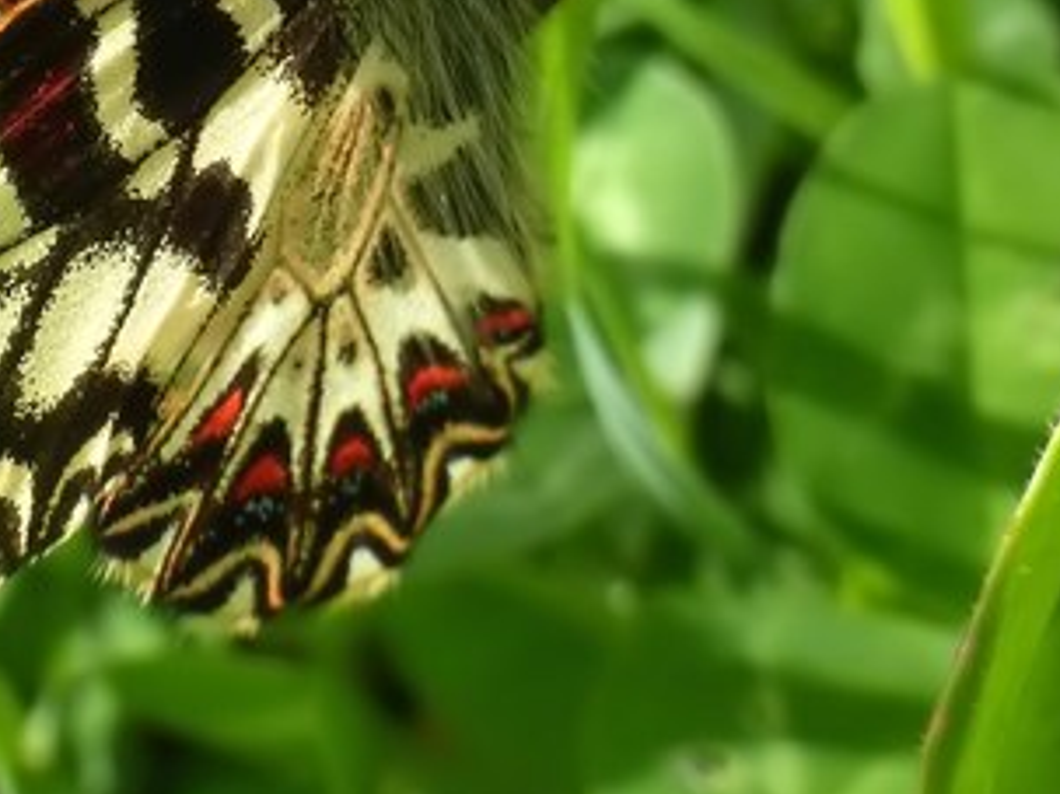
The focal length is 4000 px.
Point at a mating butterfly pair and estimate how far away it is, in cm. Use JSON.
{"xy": [117, 99], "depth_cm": 7.4}
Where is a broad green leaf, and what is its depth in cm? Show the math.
Pixel: (935, 316)
Opposite edges: (876, 557), (991, 89)
Apparent size = sqrt((991 - 876)^2 + (557 - 89)^2) = 482 px
True size: about 1.1 cm
Depth = focal length * true size / apparent size = 4000 * 1.1 / 482 = 9.1 cm
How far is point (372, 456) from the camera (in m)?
0.08
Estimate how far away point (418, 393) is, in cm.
8.3
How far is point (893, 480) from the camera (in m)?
0.09
